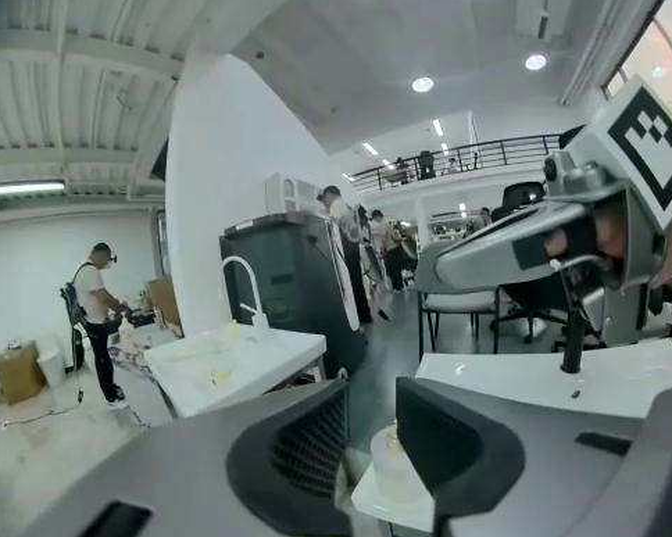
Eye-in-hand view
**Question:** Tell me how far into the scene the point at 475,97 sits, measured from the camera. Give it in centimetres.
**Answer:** 406.2 cm

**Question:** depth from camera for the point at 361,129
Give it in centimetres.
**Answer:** 601.0 cm

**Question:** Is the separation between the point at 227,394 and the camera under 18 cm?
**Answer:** no

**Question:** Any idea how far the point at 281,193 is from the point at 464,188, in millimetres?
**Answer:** 4938 mm

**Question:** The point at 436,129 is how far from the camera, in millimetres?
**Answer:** 5272 mm

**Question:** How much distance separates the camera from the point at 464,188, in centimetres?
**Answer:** 487.2 cm

